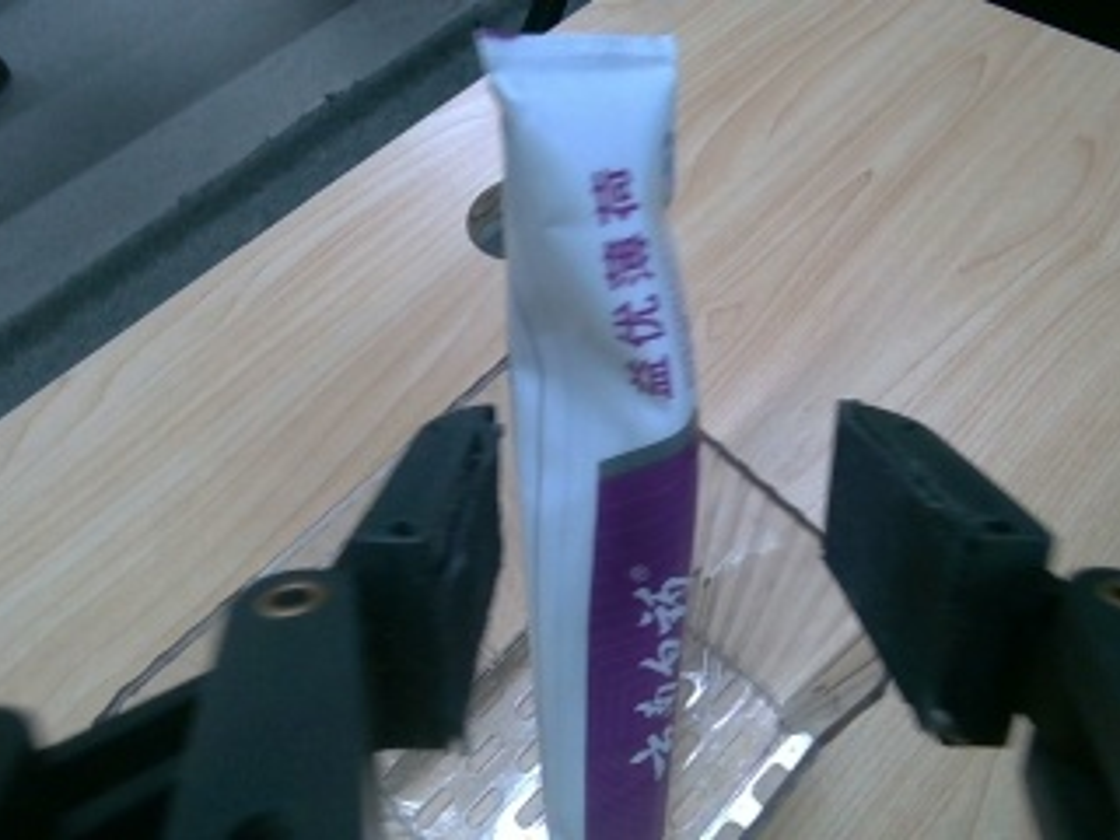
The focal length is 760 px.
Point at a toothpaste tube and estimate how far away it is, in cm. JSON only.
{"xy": [586, 85], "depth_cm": 11.3}
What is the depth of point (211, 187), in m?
1.225
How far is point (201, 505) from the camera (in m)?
0.269
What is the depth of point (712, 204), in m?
0.321
